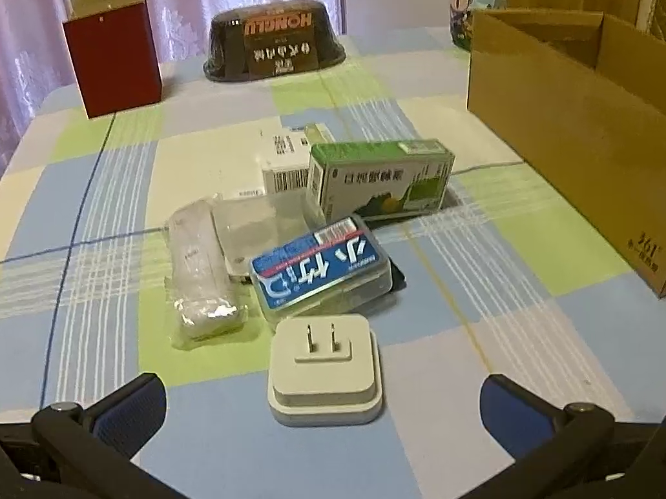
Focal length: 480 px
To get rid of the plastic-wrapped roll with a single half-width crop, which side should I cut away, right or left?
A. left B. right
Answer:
A.
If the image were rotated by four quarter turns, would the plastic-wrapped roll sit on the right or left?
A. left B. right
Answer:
A.
